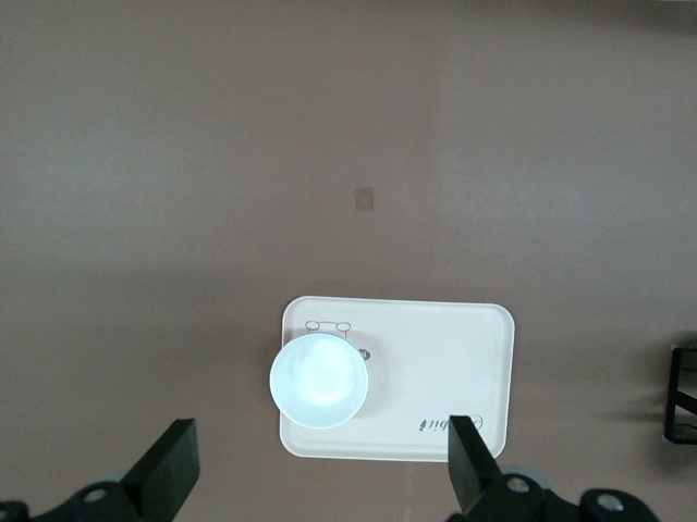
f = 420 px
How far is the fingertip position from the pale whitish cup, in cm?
39.8
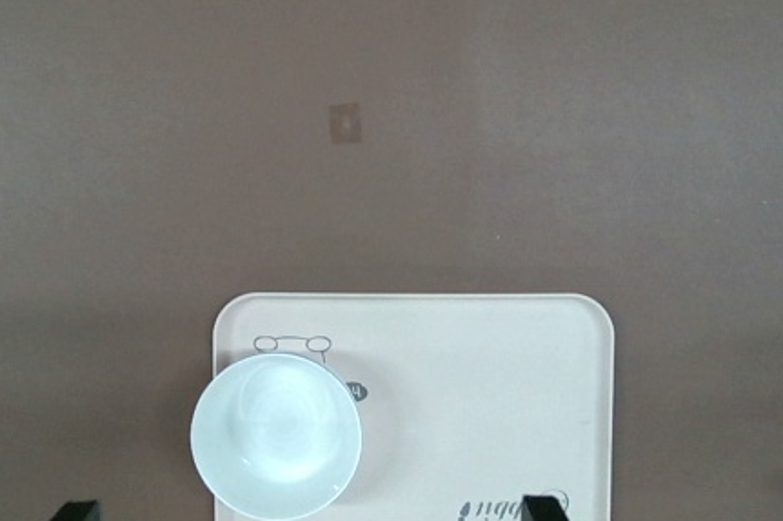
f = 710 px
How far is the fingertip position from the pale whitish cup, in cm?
37.8
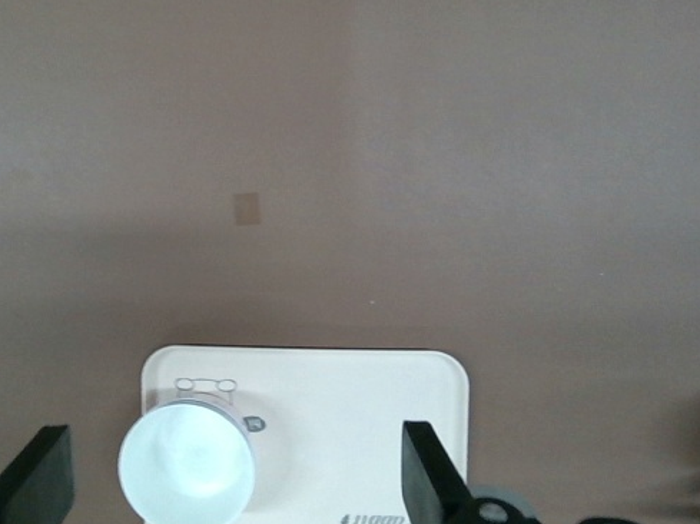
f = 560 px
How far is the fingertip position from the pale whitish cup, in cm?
40.1
